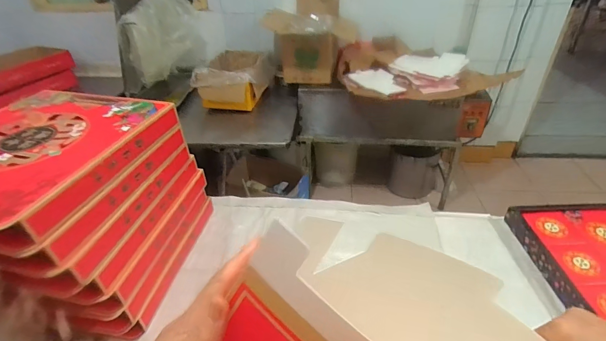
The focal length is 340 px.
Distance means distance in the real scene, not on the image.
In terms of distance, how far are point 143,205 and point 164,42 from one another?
1.30 metres

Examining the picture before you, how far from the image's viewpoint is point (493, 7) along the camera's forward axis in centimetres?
173.7

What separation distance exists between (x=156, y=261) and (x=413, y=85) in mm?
1357

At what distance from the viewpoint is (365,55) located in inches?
75.76

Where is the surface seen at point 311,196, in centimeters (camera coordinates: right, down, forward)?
(5.4, 16.7, 222.6)

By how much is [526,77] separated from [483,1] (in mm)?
522

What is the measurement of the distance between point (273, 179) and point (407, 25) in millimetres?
1249

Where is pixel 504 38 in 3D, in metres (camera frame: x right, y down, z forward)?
(1.050, -0.686, 1.783)

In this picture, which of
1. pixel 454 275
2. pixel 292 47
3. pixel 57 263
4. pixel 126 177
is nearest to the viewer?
pixel 454 275

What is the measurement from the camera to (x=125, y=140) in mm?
734

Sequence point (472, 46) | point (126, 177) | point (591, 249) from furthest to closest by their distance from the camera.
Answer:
point (472, 46) > point (591, 249) > point (126, 177)

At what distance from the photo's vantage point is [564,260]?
880 mm

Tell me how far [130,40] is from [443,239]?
164.6 cm

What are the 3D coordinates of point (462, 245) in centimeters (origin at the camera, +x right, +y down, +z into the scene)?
(47.3, 22.2, 101.7)

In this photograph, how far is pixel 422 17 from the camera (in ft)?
6.05

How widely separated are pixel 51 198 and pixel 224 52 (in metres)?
1.53

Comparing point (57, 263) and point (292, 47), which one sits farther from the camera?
point (292, 47)

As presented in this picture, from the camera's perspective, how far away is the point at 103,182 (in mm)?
698

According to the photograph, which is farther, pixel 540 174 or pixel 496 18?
pixel 540 174

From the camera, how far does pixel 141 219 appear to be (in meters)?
0.81

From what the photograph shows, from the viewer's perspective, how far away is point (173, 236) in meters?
0.94

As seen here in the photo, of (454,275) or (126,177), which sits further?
(126,177)

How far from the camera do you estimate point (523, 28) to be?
68.88 inches
